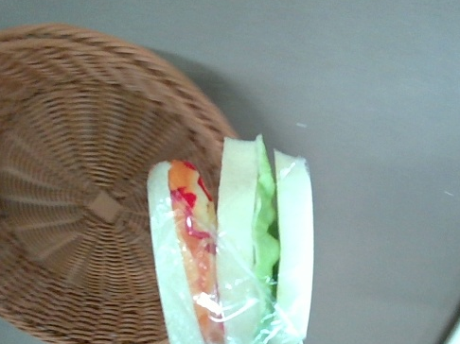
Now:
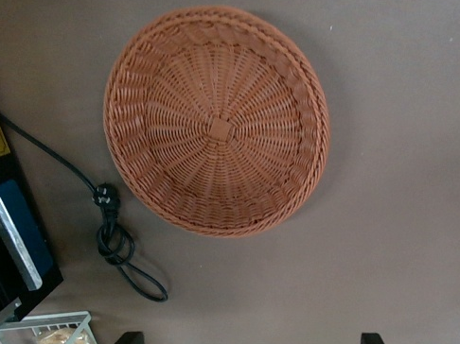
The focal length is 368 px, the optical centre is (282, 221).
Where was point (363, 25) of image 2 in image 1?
[344, 139]
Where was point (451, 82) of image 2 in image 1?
[431, 243]
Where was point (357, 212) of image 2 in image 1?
out of view
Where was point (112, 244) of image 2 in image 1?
out of view
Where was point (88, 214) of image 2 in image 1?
out of view
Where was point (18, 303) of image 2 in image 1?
out of view
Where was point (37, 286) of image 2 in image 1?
out of view
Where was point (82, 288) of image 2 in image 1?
out of view
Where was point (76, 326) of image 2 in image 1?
out of view
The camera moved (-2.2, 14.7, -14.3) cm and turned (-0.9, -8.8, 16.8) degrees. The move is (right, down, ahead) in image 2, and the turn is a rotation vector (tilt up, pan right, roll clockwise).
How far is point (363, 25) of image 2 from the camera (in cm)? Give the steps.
In image 1: (344, 139)
Lens distortion: small
Corrected for the turn = (344, 139) rotated by (0.9, 8.8, -16.8) degrees = (375, 107)
Disparity in y = 107 - 25 = 82 px
Pixels from centre = 107 - 221 = -114 px
Depth = (focal length * move down - pixels from centre * move ahead) / disparity = (368 * 14.7 - (-114) * (-14.3)) / 82 = (5409.6 - 1630.2) / 82 = 3779.4 / 82 = 46.1 cm
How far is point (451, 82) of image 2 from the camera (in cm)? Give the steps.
In image 1: (431, 243)
Lens distortion: small
Corrected for the turn = (431, 243) rotated by (0.9, 8.8, -16.8) degrees = (500, 183)
Disparity in y = 183 - 82 = 101 px
Pixels from centre = 183 - 221 = -38 px
Depth = (focal length * move down - pixels from centre * move ahead) / disparity = (368 * 14.7 - (-38) * (-14.3)) / 101 = (5409.6 - 543.4) / 101 = 4866.2 / 101 = 48.2 cm
